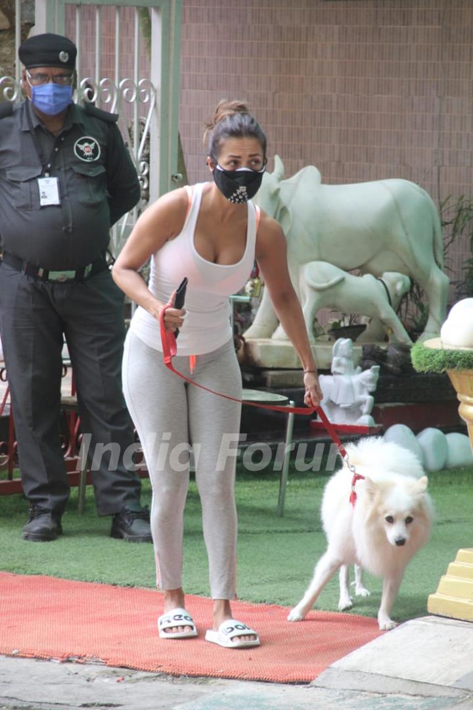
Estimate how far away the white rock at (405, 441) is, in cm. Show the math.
Opposite edges: (383, 434), (424, 461)
Actual span: about 28.2 cm
Span in the image = sqrt((424 - 383)^2 + (461 - 434)^2) = 49 px
Focal length: about 2430 px
Distance = focal length * actual span / span in the image = 2430 * 28.2 / 49 = 1398.5 cm
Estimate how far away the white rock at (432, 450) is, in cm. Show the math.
Opposite edges: (427, 427), (439, 471)
Actual span: about 25.9 cm
Span in the image = sqrt((439 - 427)^2 + (471 - 427)^2) = 46 px
Distance = focal length * actual span / span in the image = 2430 * 25.9 / 46 = 1368.2 cm
